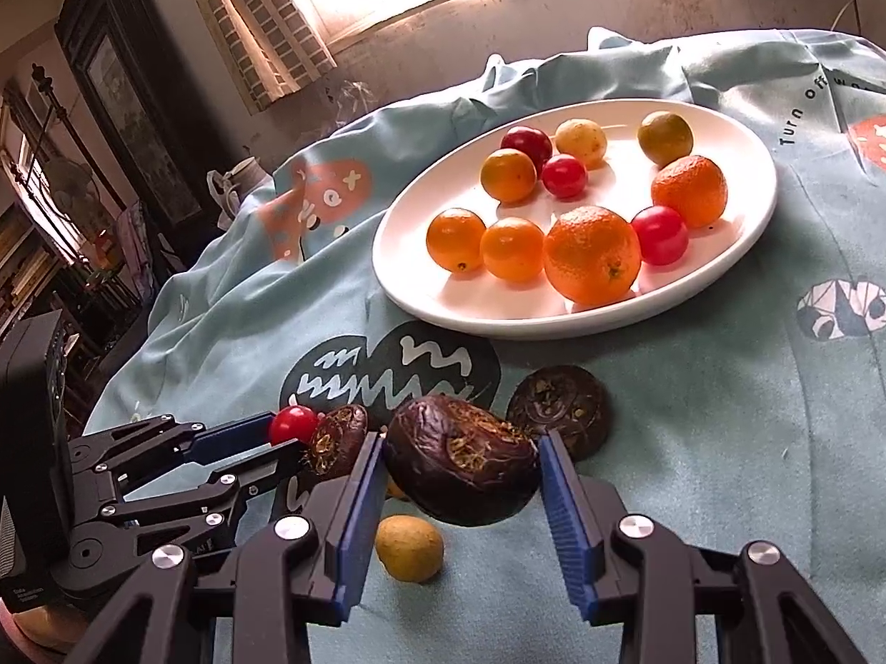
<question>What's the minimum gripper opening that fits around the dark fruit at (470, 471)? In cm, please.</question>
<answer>The estimated width of the dark fruit at (470, 471) is 4.3 cm.</answer>
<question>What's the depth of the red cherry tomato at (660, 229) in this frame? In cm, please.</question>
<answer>The z-distance from the camera to the red cherry tomato at (660, 229) is 18.8 cm.</answer>
